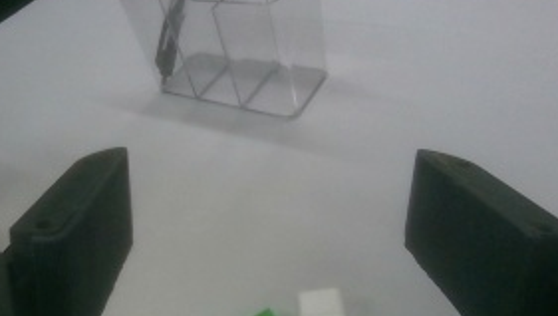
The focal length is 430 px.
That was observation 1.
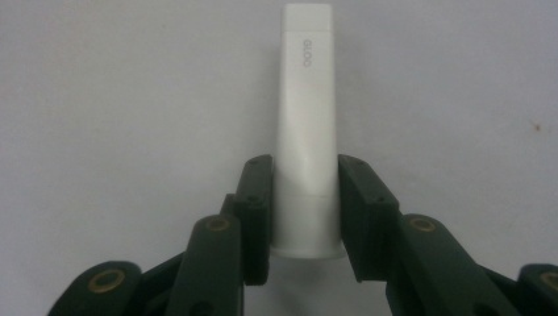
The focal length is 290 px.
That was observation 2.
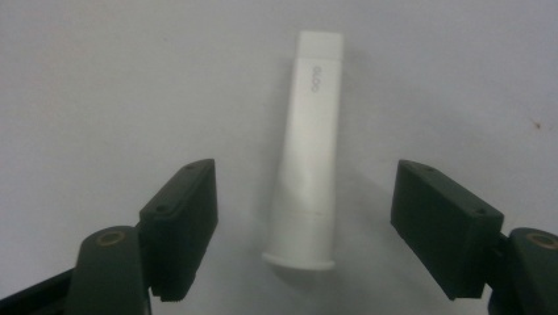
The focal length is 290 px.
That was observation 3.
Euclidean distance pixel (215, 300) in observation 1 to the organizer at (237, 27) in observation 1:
15.5 cm
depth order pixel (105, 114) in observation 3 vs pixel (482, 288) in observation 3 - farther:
pixel (105, 114) in observation 3
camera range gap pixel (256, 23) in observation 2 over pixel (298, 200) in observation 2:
5.8 cm
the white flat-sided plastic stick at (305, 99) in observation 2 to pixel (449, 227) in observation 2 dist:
8.4 cm
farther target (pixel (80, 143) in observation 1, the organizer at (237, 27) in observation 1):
pixel (80, 143) in observation 1
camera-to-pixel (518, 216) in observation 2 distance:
11.6 cm
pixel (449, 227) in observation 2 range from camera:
11.6 cm
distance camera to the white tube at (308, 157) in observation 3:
10.2 cm
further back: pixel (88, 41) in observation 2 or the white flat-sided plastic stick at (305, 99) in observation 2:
pixel (88, 41) in observation 2
